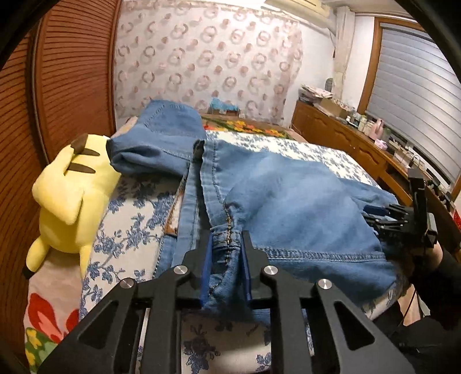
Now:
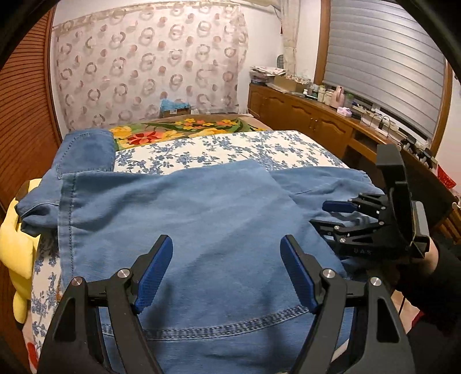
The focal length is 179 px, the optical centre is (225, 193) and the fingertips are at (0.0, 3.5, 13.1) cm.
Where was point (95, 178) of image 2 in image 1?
[230, 149]
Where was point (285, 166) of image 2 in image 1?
[339, 176]
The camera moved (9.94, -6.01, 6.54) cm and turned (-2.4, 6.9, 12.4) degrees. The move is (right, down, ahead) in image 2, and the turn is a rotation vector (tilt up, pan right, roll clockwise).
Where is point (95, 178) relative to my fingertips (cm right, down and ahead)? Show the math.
Same point in image 1: (230, 149)
Lens distortion: too large to triangulate
Depth ≈ 16.9 cm
Right of the camera ≈ -15.3 cm
Down from the camera ≈ -1.7 cm
Offset = (right, down, depth) − fingertips = (-15.3, -1.7, 16.9) − (0.0, 3.5, 13.1) = (-15.3, -5.2, 3.8) cm
Between the fingers? no
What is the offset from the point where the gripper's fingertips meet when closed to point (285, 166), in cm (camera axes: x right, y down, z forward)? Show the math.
Same point in image 1: (339, 176)
Lens distortion: too large to triangulate
Depth ≈ 34.8 cm
Right of the camera ≈ 12.2 cm
Down from the camera ≈ -5.5 cm
Offset = (right, down, depth) − fingertips = (12.2, -5.5, 34.8) − (0.0, 3.5, 13.1) = (12.2, -9.0, 21.7) cm
Between the fingers? no
